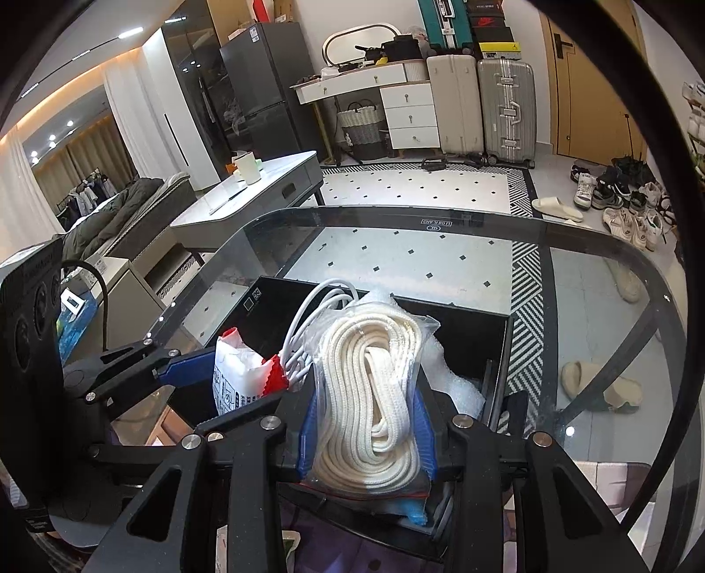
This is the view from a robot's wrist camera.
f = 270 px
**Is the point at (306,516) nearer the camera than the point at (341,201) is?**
Yes.

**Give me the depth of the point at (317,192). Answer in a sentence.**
The camera's distance to the point at (317,192) comes out to 113.3 centimeters.

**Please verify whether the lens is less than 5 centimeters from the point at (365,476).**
No.

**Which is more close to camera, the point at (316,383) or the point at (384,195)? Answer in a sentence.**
Of the point at (316,383) and the point at (384,195), the camera is closer to the point at (316,383).

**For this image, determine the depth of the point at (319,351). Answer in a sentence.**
The point at (319,351) sits 11.0 centimeters from the camera.

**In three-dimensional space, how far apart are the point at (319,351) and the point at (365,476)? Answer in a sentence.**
The 3D distance between the point at (319,351) and the point at (365,476) comes to 5.5 centimeters.

